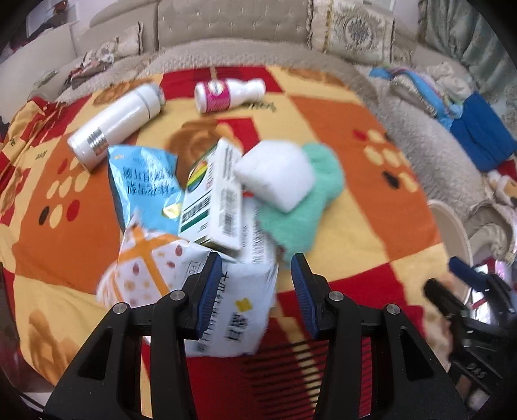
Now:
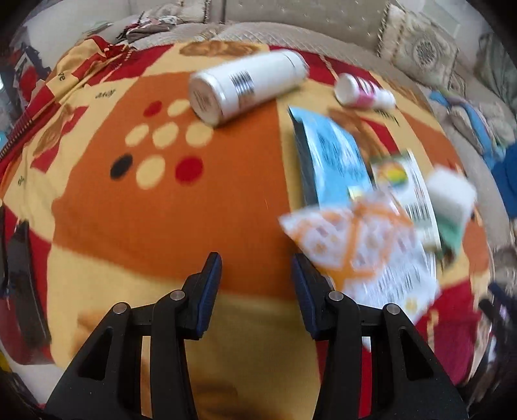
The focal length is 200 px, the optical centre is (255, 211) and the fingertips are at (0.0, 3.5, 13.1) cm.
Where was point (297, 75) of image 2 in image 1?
[150, 106]
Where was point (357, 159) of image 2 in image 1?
[167, 174]
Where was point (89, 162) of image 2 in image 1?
[30, 215]
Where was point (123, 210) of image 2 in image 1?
[43, 244]
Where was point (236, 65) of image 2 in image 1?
[99, 119]
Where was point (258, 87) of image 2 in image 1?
[110, 134]
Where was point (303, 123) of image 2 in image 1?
[110, 163]
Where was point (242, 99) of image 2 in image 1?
[98, 149]
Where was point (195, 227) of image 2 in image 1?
[72, 249]
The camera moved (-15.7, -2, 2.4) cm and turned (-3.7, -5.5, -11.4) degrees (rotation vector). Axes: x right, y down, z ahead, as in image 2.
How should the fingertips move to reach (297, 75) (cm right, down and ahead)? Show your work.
Same point in image 1: (150, 106)
Lens distortion: too large to triangulate
Depth ~ 21.9 cm
Right of the camera ~ 5.7 cm
Down from the camera ~ -18.3 cm
Offset = (right, down, depth) - fingertips = (5.7, -18.3, 21.9) - (0.0, 3.5, 13.1) = (5.7, -21.8, 8.8) cm
Is that point where the fingertips would close? no
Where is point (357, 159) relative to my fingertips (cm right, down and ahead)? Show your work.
Same point in image 1: (167, 174)
Lens distortion: too large to triangulate
Depth ~ 15.7 cm
Right of the camera ~ 9.1 cm
Down from the camera ~ -4.6 cm
Offset = (right, down, depth) - fingertips = (9.1, -4.6, 15.7) - (0.0, 3.5, 13.1) = (9.1, -8.1, 2.6) cm
Is that point where the fingertips would close? no
